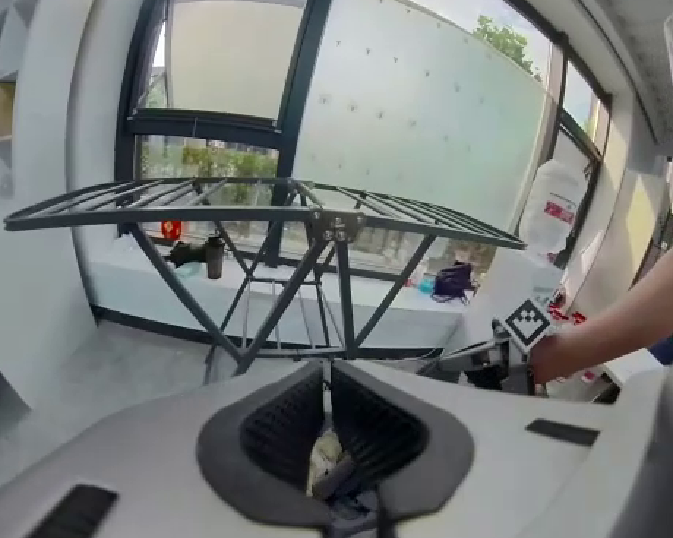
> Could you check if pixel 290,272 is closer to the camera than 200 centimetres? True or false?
true
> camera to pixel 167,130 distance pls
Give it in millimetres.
Pixel 167,130 sits about 806 millimetres away.
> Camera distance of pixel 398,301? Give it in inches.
That's 46.8 inches.
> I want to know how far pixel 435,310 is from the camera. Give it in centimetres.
Around 119.2 centimetres.
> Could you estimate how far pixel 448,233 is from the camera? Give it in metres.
Pixel 448,233 sits about 0.422 metres away.
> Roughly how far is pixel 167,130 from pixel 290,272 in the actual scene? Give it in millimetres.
Roughly 987 millimetres.
